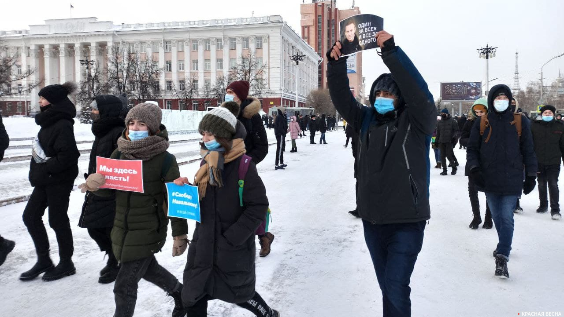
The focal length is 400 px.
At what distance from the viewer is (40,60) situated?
72.9m

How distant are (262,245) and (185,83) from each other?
66289 millimetres

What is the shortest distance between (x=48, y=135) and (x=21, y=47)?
272 feet

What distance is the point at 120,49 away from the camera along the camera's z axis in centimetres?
6569

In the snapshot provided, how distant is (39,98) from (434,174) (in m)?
10.6

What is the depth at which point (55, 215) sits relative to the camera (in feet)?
13.2

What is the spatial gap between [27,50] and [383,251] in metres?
84.9

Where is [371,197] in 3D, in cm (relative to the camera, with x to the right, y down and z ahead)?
(59, 26, 266)

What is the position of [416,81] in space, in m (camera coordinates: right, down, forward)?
(0.81, -0.46, 2.40)

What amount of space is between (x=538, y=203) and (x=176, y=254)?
765 centimetres

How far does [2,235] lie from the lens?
555 centimetres

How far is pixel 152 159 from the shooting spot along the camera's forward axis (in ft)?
9.62

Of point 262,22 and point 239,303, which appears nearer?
point 239,303

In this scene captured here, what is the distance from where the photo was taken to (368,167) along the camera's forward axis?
2.69 metres

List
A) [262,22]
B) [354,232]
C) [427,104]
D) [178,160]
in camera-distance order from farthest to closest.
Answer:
[262,22], [178,160], [354,232], [427,104]

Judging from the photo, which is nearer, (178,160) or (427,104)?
(427,104)

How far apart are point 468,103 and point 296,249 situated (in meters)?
72.8

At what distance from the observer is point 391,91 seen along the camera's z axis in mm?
2613

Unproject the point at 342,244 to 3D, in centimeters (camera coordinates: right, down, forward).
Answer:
(79, 113, 523)

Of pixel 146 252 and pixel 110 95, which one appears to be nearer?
pixel 146 252

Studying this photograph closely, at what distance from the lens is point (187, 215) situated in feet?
8.45

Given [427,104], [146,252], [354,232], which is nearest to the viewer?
[427,104]

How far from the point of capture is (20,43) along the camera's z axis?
234 feet
